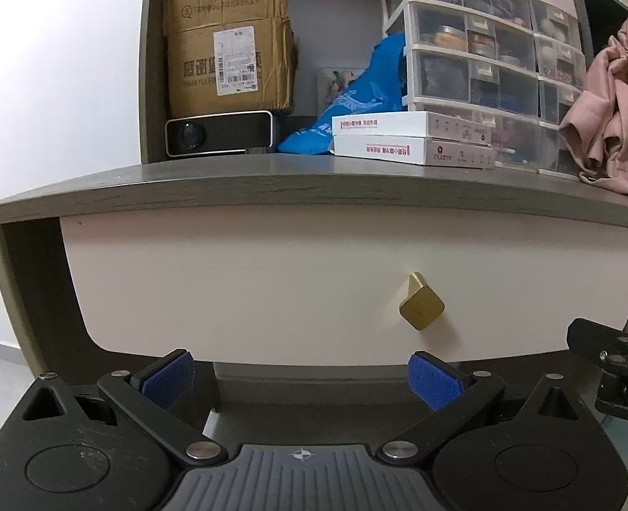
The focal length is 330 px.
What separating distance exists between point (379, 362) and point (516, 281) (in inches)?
4.93

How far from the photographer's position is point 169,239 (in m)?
0.213

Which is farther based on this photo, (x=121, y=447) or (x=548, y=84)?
(x=548, y=84)

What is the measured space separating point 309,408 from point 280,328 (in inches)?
29.25

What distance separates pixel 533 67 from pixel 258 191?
55.1 cm

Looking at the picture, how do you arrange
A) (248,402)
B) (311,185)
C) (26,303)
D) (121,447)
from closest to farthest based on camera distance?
(121,447) → (311,185) → (26,303) → (248,402)

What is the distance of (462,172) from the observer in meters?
0.242

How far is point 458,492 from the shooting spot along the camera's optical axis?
1.66 inches

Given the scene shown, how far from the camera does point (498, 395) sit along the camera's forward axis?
7.8 cm

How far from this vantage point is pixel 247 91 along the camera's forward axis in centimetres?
53.3

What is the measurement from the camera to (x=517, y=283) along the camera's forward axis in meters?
0.222

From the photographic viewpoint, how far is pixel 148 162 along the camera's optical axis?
1.685 ft

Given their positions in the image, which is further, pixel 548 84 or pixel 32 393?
pixel 548 84

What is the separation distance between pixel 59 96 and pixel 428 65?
2.565 ft

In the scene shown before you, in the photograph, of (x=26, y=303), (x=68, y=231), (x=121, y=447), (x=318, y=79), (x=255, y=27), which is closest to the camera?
(x=121, y=447)

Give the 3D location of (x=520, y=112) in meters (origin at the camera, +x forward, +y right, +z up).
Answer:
(0.437, 0.343, 0.241)

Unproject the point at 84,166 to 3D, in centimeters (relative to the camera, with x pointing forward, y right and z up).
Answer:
(60.1, -51.2, 20.9)

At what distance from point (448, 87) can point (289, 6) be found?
43.8 centimetres

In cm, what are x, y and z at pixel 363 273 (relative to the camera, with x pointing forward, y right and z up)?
(22.1, 3.3, -1.2)

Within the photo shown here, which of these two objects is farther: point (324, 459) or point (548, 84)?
point (548, 84)

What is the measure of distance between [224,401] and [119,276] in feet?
2.673

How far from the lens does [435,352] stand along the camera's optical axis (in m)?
0.242

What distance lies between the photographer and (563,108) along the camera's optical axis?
0.425 metres
